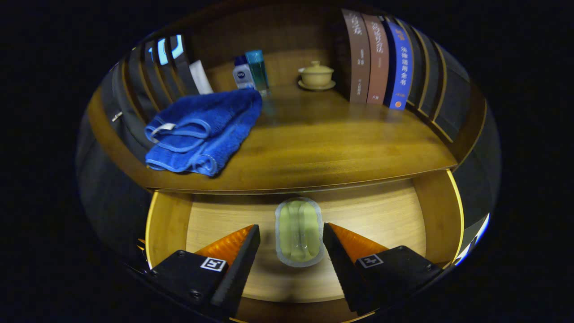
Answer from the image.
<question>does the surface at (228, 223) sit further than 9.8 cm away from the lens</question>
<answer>Yes.</answer>
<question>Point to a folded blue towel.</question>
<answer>(202, 133)</answer>
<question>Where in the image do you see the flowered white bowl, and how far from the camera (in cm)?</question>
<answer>Not in frame.</answer>
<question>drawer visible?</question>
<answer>Yes.</answer>
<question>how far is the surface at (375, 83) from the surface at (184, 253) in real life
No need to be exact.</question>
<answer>36 cm.</answer>
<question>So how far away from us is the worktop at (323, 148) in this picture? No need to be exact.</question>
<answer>17 cm.</answer>
